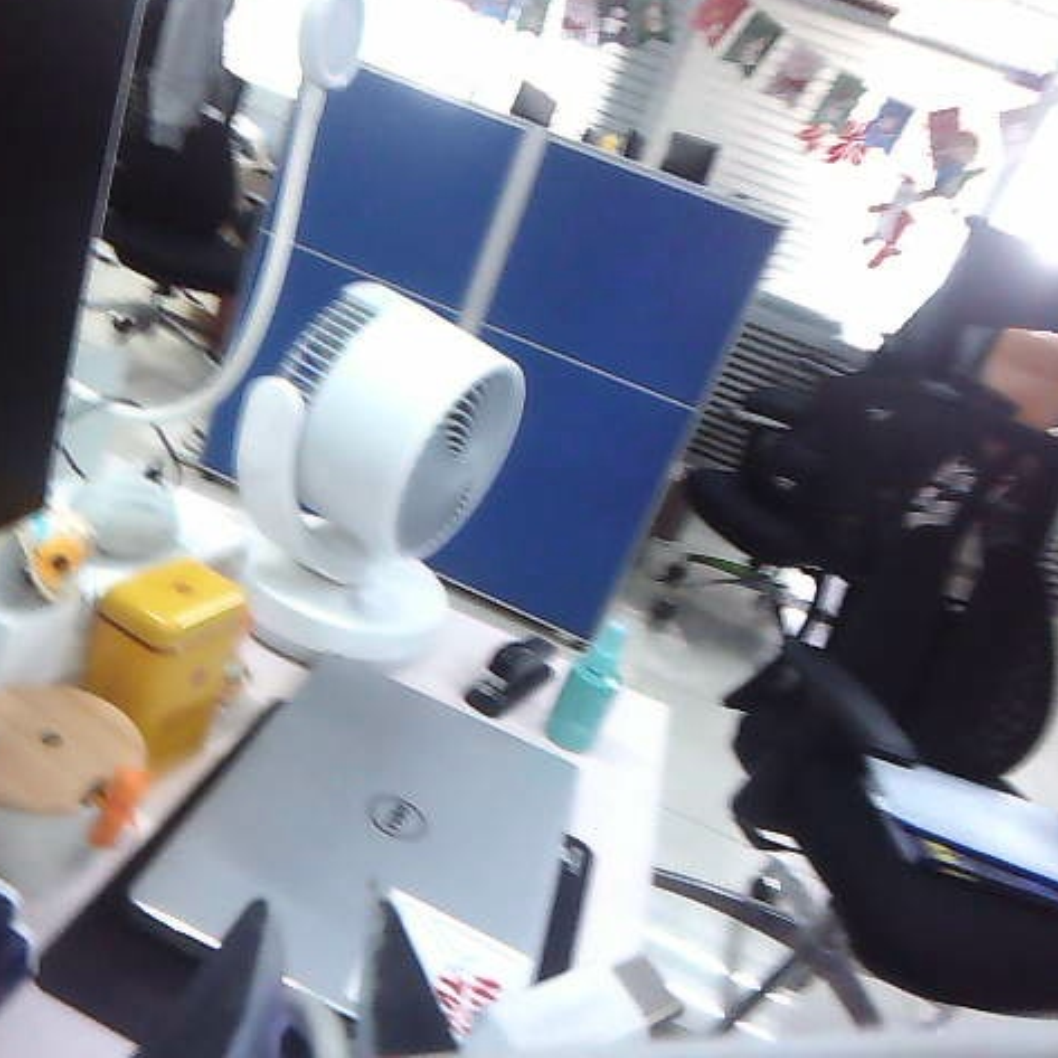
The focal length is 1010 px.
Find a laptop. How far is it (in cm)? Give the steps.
Pixel: (372, 788)
Opposite edges: (218, 778), (545, 928)
Size in pixels = sqrt((545 - 218)^2 + (928 - 778)^2) = 360 px
True size: about 23.0 cm
Depth = focal length * true size / size in pixels = 1010 * 23.0 / 360 = 64.5 cm
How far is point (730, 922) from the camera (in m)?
1.928
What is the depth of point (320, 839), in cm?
64.5
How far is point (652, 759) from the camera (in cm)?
90.5
